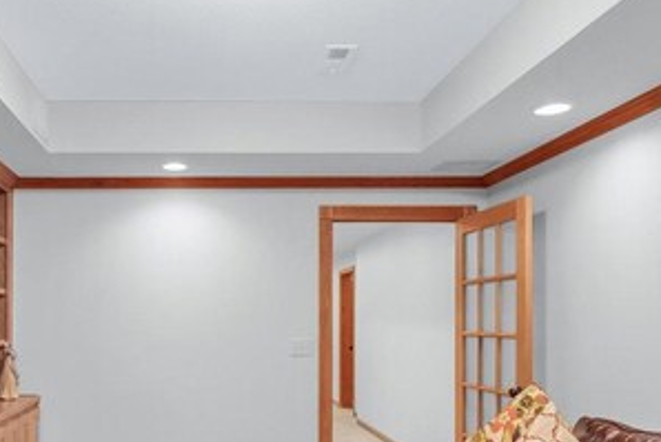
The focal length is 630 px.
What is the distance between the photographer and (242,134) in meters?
4.03

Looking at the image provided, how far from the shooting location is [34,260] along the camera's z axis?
13.9ft

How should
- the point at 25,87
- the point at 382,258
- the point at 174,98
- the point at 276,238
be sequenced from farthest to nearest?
the point at 382,258, the point at 276,238, the point at 174,98, the point at 25,87

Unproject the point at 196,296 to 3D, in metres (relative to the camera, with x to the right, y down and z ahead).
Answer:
(-0.98, 0.54, 4.47)

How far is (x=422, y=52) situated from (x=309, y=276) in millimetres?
1780

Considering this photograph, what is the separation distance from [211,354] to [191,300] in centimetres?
41

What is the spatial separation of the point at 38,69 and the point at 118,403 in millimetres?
2303

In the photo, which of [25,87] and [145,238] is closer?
[25,87]

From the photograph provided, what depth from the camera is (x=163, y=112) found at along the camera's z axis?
3.94 m

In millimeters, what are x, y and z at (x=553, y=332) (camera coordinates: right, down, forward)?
(1272, 683, 4037)

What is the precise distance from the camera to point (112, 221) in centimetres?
442

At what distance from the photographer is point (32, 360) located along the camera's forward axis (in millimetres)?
4142

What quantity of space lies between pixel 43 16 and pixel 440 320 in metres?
4.15

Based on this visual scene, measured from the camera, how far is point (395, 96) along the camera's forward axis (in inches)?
165

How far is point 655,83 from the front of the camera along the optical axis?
10.7 feet

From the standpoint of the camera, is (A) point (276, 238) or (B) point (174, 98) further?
(A) point (276, 238)

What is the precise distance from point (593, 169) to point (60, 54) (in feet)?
9.45

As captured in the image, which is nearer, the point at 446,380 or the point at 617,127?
the point at 617,127

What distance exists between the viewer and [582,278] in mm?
3825

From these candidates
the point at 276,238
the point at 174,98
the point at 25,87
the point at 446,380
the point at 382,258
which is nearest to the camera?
the point at 25,87

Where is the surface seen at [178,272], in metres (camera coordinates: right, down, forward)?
(-1.11, 0.37, 4.47)

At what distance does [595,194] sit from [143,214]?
280 cm

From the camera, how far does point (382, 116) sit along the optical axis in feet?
14.1
